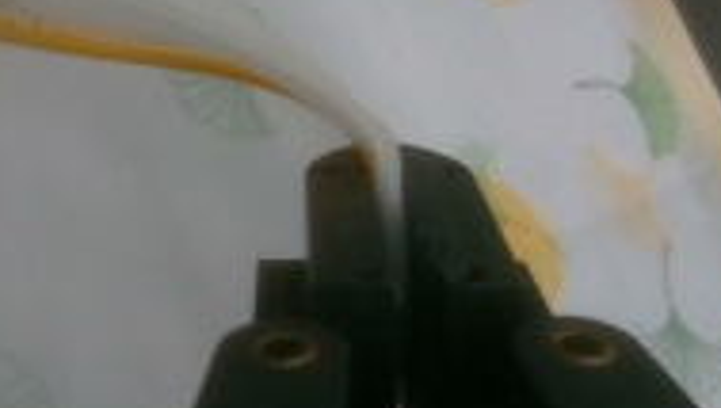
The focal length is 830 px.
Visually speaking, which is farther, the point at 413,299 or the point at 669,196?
the point at 669,196

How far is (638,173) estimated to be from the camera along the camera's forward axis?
0.348 m

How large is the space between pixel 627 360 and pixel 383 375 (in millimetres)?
23

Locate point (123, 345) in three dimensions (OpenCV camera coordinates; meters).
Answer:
(-0.061, 0.036, 0.210)

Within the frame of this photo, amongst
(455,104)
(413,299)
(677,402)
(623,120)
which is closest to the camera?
(677,402)

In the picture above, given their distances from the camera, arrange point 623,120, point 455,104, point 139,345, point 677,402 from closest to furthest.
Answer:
point 677,402 < point 139,345 < point 455,104 < point 623,120

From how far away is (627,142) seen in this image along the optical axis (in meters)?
0.350

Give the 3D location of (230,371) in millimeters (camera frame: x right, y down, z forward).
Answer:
(-11, 14, 68)

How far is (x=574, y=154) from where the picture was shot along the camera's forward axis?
0.330 meters

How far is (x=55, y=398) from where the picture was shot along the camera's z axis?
0.197m

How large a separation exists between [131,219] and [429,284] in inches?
6.07

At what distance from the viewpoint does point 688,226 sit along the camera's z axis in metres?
0.355

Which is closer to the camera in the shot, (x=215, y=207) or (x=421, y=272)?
(x=421, y=272)

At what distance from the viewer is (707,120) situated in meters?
0.388

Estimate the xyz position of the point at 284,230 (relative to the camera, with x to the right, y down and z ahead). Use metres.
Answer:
(-0.023, 0.008, 0.246)

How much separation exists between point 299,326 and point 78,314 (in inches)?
5.77

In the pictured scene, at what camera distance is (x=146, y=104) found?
0.766 feet

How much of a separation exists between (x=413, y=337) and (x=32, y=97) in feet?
0.542

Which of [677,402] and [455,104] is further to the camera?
[455,104]

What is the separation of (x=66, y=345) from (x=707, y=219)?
10.79 inches

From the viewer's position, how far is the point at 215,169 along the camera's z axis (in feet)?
0.786

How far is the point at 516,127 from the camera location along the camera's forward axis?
31.7 cm

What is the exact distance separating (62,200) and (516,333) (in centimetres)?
16.5
